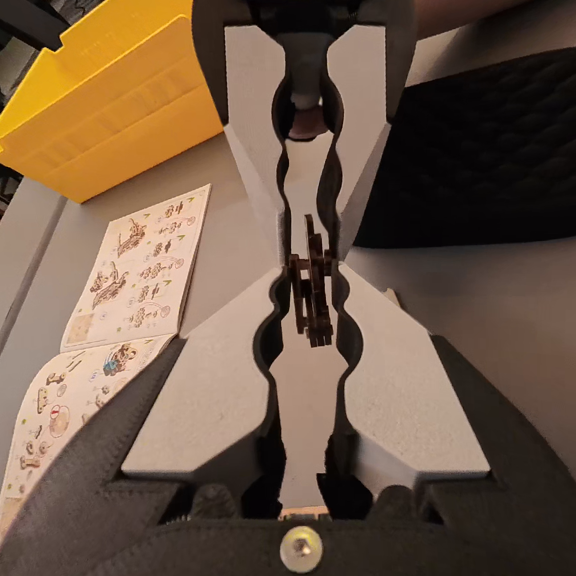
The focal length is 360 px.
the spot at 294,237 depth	26 cm.
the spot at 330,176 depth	16 cm.
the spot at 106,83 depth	34 cm.
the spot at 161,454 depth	7 cm.
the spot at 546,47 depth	23 cm.
